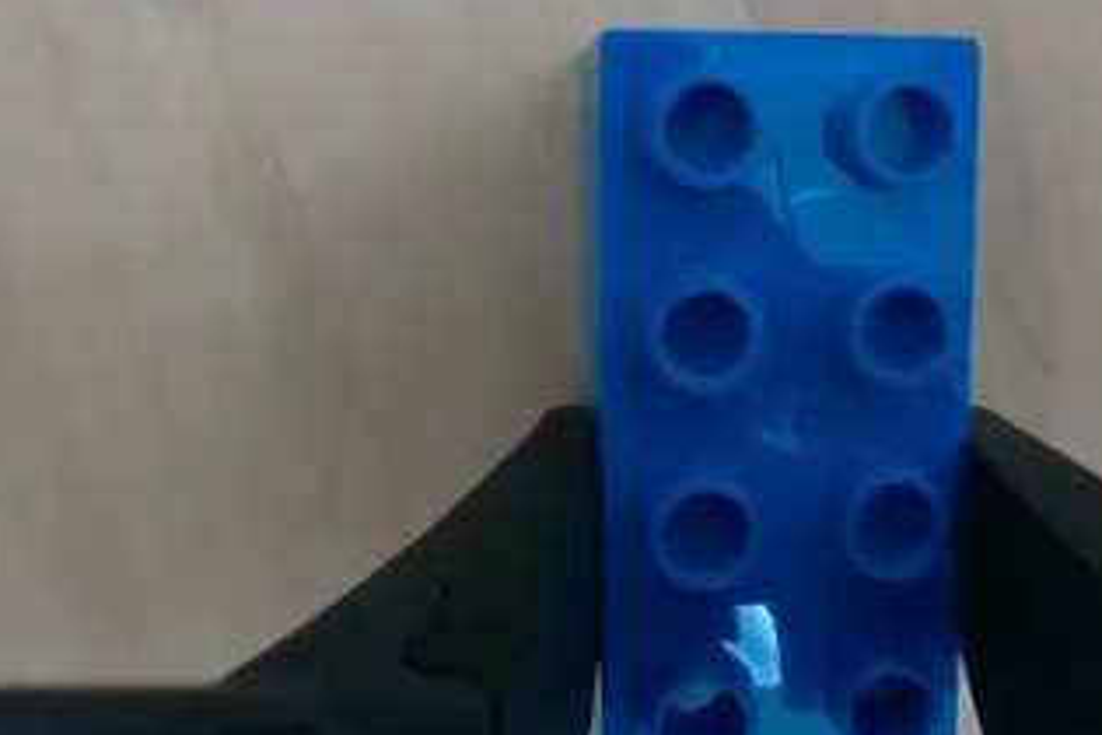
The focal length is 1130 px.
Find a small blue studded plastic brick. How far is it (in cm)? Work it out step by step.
Location: (781, 449)
Edge pixels: (596, 409), (970, 409)
Size in pixels = 970 − 596 = 374 px
Physical size ≈ 3.2 cm
Depth = focal length × physical size ÷ size in pixels = 1130 × 3.2 ÷ 374 = 9.7 cm
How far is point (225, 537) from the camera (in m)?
0.11
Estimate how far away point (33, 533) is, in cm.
10.7
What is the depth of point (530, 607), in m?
0.07
